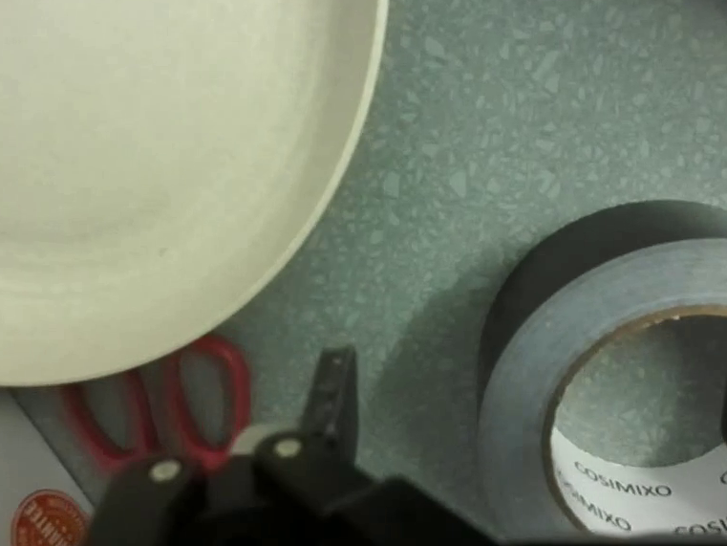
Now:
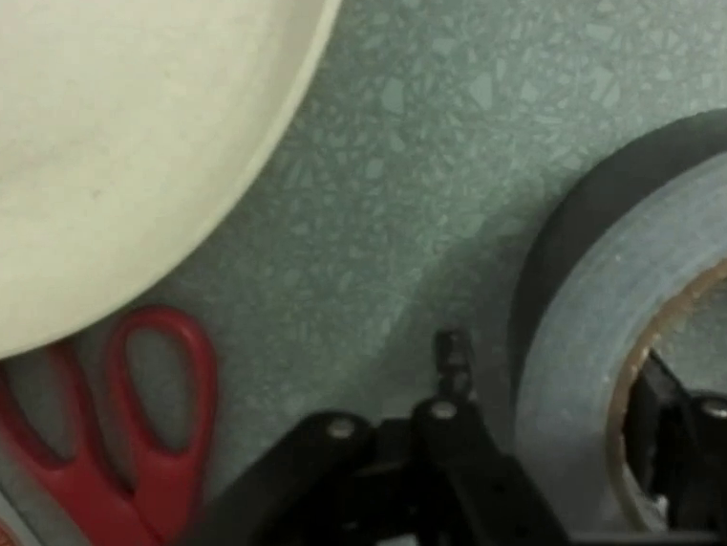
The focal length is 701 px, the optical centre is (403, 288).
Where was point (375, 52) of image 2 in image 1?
[379, 152]
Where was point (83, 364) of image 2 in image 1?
[144, 380]
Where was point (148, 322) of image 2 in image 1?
[196, 347]
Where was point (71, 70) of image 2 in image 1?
[147, 158]
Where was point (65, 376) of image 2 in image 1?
[129, 388]
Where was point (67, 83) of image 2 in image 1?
[143, 168]
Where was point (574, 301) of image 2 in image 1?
[517, 352]
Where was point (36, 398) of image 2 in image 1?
[103, 404]
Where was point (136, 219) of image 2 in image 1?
[195, 272]
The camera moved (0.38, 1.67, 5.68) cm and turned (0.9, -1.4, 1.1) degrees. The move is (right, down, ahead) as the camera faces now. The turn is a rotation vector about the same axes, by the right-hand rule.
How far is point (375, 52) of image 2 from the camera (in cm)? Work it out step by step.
Same point in image 1: (379, 152)
Lens distortion: small
Without the rotation = (379, 152) rotated by (-0.9, 1.4, -1.1) degrees = (394, 164)
Shift in y = 164 - 52 = 112 px
Pixels from centre = 164 - 288 = -124 px
Depth = (focal length × move down - pixels from centre × move ahead) / shift = (701 × 1.67 - (-124) × 5.68) / 112 = (1170.67 - (-704.32)) / 112 = 1874.99 / 112 = 16.7 cm
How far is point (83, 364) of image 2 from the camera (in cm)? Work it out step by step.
Same point in image 1: (144, 380)
Lens distortion: small
Without the rotation = (144, 380) rotated by (-0.9, 1.4, -1.1) degrees = (165, 395)
Shift in x = 165 - 83 = 82 px
Pixels from centre = 165 - 403 = -238 px
Depth = (focal length × move right - pixels from centre × move ahead) / shift = (701 × 0.38 - (-238) × 5.68) / 82 = (266.38 - (-1351.84)) / 82 = 1618.22 / 82 = 19.7 cm
